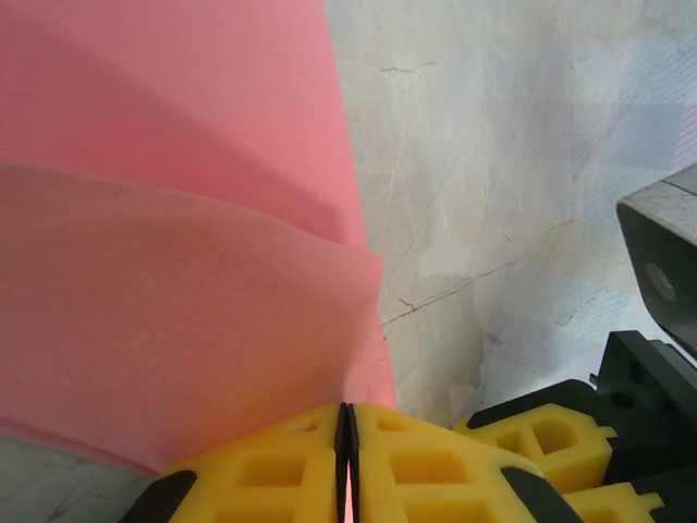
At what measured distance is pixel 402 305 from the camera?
100 millimetres

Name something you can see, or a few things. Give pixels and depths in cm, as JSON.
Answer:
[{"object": "salmon-pink paper", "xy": [163, 327], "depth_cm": 6.2}]

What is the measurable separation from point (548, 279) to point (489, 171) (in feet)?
0.231

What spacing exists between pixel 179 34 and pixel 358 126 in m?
0.034

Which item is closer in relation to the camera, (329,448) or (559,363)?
(329,448)

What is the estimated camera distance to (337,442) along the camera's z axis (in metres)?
0.072

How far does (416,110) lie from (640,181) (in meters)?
0.191

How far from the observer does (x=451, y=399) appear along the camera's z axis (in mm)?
131

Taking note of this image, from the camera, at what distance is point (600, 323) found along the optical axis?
23.6cm

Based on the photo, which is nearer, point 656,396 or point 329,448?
point 329,448

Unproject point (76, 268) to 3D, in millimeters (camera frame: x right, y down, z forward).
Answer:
(-33, 1, 52)

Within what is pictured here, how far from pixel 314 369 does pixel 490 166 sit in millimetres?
70

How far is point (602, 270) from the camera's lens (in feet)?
0.697

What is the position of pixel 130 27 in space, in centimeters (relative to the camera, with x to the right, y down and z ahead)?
(-2.5, -2.7, 4.9)

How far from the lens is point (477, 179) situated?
4.28 inches

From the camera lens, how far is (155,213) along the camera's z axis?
56mm

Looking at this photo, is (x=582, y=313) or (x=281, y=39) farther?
(x=582, y=313)

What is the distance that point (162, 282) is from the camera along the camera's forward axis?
0.197 ft
